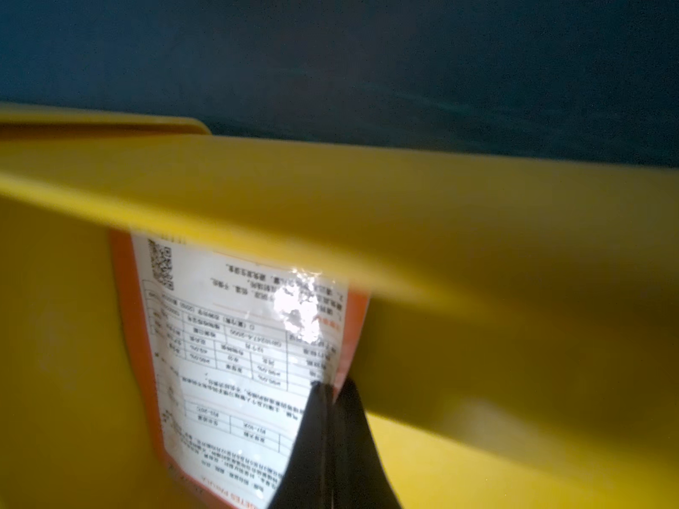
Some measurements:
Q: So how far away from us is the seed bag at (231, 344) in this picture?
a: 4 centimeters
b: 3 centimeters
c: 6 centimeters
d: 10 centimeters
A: d
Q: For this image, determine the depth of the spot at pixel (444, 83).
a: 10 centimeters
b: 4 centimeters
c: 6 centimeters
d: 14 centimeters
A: c
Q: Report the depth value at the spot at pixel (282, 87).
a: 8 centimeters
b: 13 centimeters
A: a
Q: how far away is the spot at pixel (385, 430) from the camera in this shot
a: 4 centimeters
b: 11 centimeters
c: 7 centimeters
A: b
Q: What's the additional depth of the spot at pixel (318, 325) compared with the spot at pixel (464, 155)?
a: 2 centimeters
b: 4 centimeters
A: a
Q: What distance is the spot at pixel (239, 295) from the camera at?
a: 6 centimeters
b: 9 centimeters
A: b
